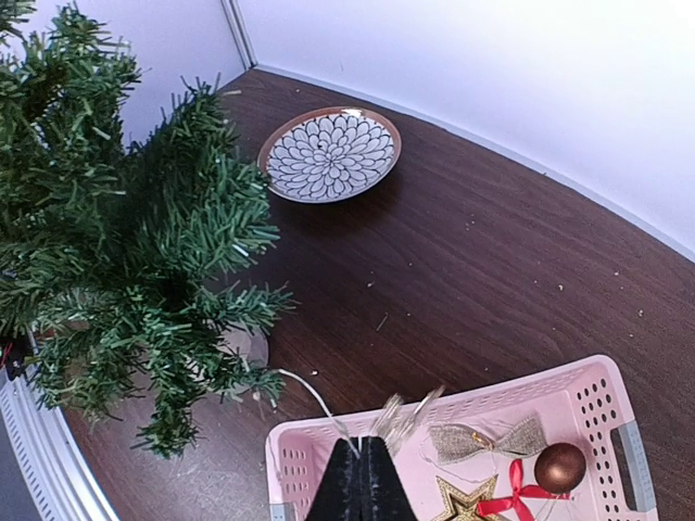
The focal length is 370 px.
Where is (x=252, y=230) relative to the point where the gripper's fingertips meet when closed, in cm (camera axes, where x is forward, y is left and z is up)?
(11.1, 5.8, 7.0)

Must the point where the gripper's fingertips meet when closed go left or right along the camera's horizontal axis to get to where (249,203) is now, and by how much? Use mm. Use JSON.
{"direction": "left", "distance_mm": 57}

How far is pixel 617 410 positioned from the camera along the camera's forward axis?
0.757 feet

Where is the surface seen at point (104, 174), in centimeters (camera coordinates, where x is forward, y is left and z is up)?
(13.4, 11.0, 3.7)

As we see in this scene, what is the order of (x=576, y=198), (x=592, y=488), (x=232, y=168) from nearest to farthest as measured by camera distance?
(x=232, y=168) → (x=592, y=488) → (x=576, y=198)

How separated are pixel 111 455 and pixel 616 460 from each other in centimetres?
53.2

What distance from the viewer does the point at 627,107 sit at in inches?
13.40

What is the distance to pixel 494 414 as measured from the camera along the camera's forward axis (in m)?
0.315

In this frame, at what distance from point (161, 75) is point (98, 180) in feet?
2.344

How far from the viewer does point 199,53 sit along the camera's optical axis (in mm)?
704

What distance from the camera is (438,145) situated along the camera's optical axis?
533 mm

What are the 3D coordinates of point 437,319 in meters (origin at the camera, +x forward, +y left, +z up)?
(0.384, -0.090, -0.066)

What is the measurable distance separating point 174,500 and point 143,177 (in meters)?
0.332

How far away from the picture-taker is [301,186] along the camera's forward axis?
50.7 cm

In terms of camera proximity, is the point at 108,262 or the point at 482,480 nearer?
the point at 108,262

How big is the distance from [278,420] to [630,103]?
1.789 feet

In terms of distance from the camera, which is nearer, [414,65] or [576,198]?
[576,198]

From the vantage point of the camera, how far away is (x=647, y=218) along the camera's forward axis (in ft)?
1.361

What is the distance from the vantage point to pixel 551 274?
392mm

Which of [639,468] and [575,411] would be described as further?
[575,411]

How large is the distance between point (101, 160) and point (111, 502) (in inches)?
15.87

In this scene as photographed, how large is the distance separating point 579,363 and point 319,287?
0.287m

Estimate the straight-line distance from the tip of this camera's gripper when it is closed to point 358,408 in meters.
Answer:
0.269

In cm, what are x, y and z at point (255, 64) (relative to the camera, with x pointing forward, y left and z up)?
(80.7, 24.1, 48.0)

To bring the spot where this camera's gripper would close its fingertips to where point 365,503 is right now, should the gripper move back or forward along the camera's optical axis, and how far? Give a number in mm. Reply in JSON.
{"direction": "back", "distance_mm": 28}

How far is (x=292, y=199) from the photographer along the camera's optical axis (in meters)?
0.466

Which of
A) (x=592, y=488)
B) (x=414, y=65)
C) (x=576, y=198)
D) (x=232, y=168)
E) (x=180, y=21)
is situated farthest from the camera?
(x=180, y=21)
